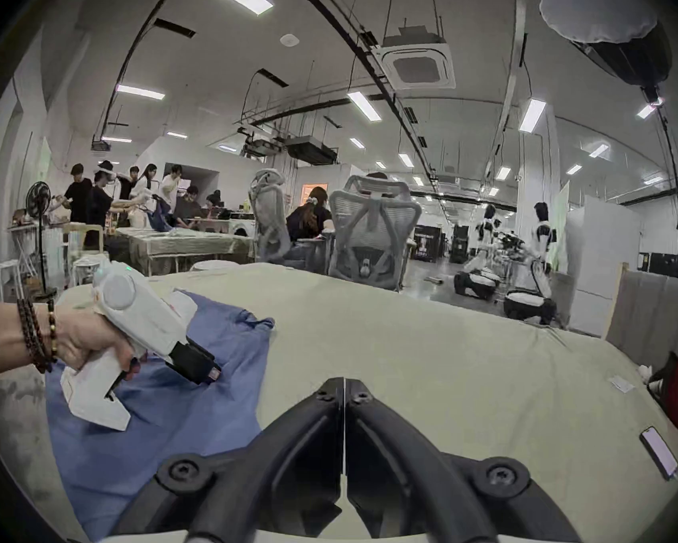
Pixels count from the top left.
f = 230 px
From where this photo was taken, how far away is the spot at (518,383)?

About 33.6 centimetres

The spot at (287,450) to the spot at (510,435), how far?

About 36.1 centimetres

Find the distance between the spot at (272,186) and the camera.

About 153.6 centimetres

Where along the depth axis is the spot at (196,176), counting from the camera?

About 538.3 centimetres

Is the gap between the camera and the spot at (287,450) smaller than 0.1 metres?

Yes

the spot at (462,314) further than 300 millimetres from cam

Yes

